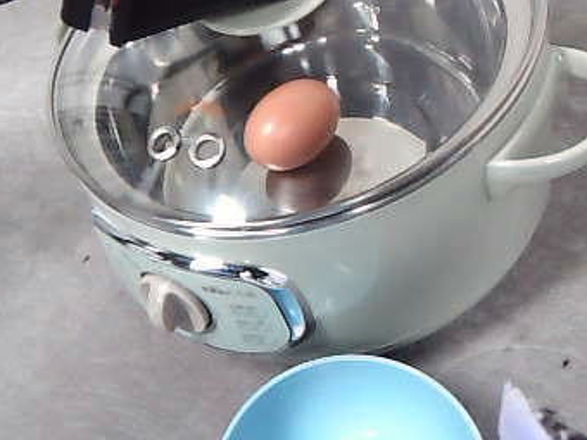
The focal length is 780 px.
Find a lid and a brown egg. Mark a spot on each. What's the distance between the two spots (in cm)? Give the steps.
Lid: at (427, 33), depth ≈ 42.2 cm
Brown egg: at (292, 123), depth ≈ 41.3 cm
Offset across the image ≈ 8.9 cm
Depth offset = 42.2 - 41.3 = 0.9 cm
Distance = √(offset across the image² + depth offset²) = √(8.9² + 0.9²) = 8.9 cm
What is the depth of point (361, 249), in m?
0.321
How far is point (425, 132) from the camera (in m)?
0.451
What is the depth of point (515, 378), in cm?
39.4
